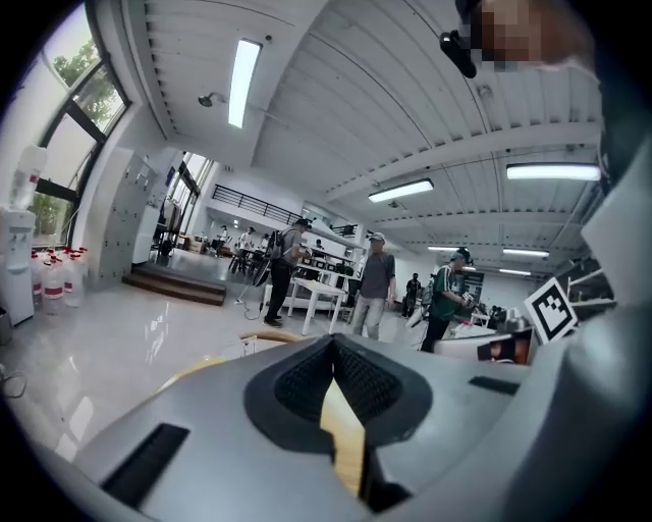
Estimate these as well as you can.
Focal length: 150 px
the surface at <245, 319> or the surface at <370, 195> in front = The surface at <245, 319>
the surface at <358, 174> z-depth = 2.69 m
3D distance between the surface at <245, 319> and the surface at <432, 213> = 4.38 m
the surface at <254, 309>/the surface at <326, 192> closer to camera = The surface at <254, 309>
